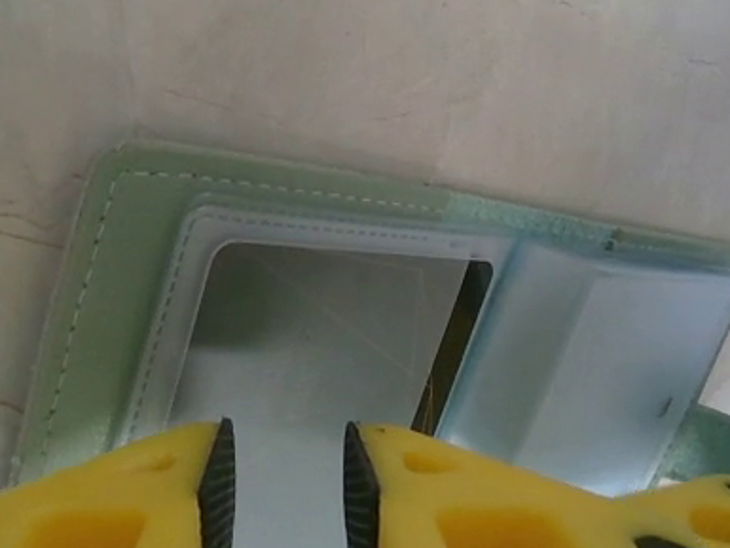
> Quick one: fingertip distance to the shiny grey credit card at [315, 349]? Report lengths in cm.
From the fingertips, the distance to the shiny grey credit card at [315, 349] comes to 2.1 centimeters.
